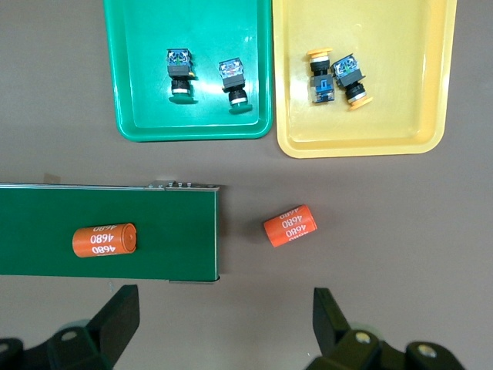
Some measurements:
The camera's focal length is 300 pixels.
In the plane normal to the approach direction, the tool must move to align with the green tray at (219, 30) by 1.2 in to the left and 10.6 in up.
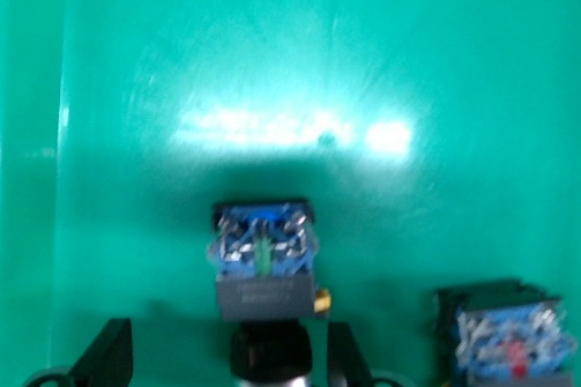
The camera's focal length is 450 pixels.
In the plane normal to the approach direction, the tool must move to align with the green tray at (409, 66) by 2.6 in to the right and 4.0 in up.
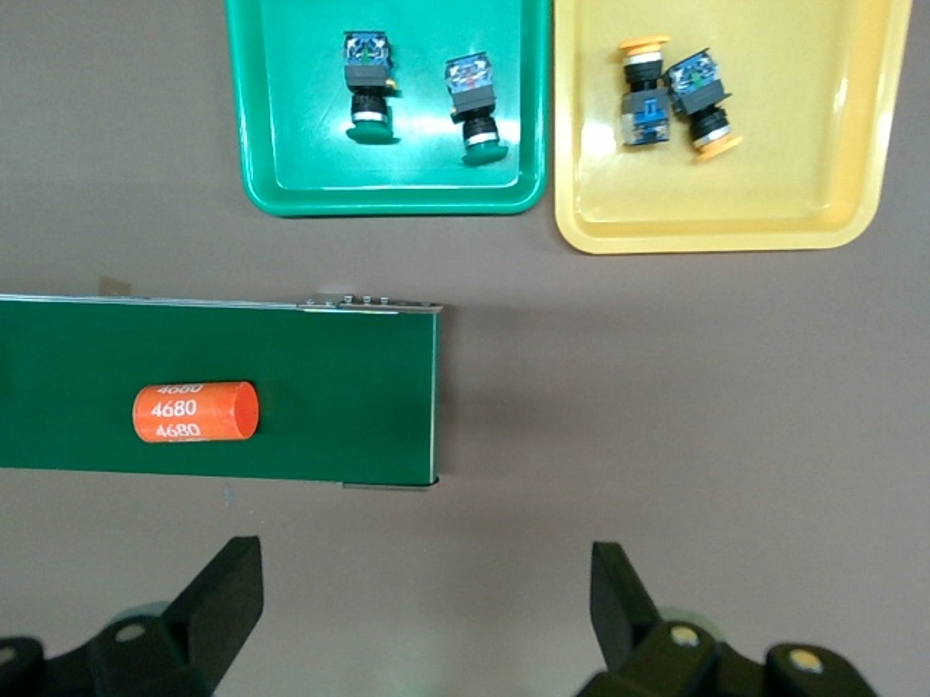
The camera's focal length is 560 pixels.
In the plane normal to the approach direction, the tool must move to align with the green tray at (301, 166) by 5.1 in to the left and 7.1 in up.
